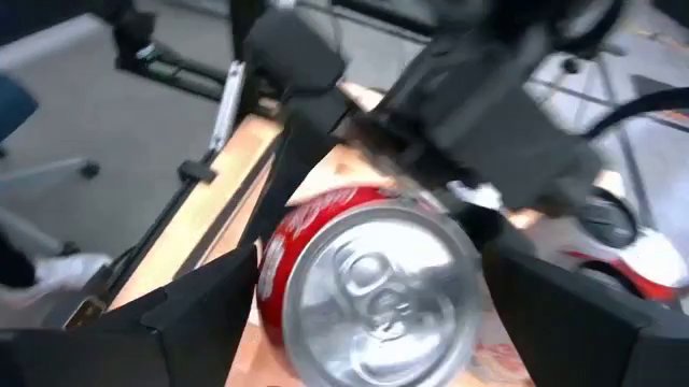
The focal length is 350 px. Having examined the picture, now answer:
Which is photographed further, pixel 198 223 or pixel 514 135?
pixel 198 223

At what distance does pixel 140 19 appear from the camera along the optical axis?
0.617m

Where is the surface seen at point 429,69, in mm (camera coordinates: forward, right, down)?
(173, 44, -63)

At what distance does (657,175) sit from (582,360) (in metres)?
2.715

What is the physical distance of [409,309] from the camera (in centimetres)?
8.0

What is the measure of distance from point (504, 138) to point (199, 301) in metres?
0.118

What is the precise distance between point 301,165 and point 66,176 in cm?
167.8

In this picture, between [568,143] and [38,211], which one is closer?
[568,143]

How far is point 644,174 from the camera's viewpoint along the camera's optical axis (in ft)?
6.709

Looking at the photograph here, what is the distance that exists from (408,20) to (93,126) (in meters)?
1.531

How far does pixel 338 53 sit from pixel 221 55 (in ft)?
7.033

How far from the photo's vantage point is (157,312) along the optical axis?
63mm

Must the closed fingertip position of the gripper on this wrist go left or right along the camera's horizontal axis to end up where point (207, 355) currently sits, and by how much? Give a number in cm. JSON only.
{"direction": "left", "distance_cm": 3.9}

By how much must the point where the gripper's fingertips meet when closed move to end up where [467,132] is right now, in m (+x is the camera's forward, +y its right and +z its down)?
(0.024, 0.038, -0.042)

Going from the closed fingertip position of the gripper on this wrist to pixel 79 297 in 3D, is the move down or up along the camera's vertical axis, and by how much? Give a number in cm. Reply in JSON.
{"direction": "down", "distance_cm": 9.9}

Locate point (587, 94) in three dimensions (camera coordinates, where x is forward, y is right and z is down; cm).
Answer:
(236.4, 169.3, -69.0)

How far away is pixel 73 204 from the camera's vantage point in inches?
53.84

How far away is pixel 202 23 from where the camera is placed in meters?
2.193

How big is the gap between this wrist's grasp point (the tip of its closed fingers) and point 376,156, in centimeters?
9.1

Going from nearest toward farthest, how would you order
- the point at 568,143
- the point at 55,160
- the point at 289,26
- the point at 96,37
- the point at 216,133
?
the point at 568,143 < the point at 289,26 < the point at 216,133 < the point at 55,160 < the point at 96,37

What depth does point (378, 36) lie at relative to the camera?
8.053 feet

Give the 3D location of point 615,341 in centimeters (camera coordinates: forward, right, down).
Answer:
(6.1, 4.9, 2.6)

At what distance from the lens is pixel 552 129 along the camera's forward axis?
0.423 ft

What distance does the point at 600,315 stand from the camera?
0.208 ft

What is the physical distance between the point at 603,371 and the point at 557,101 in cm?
265.9

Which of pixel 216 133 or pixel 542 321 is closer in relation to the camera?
pixel 542 321

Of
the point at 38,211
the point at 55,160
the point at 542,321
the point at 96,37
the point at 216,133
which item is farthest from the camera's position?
the point at 96,37
